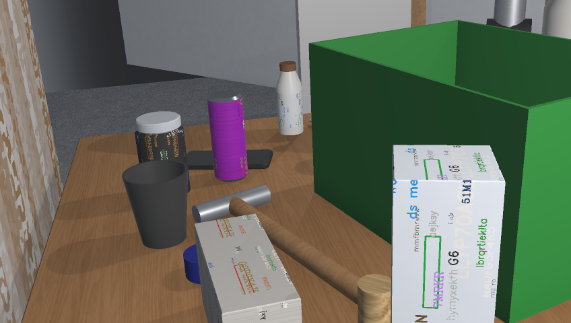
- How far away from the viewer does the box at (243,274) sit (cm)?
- 55.2 cm.
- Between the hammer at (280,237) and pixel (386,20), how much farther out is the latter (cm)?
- 204.6 cm.
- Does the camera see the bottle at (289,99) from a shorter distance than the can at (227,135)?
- No.
